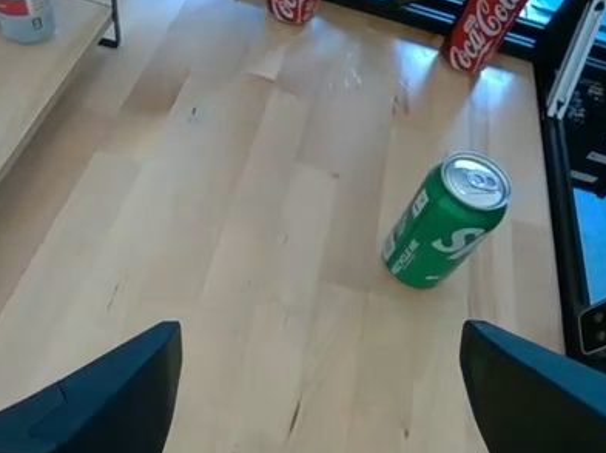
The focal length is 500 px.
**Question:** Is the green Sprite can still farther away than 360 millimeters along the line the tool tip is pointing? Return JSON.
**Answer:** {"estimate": false}

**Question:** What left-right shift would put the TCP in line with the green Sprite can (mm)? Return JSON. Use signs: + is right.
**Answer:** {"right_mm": 124}

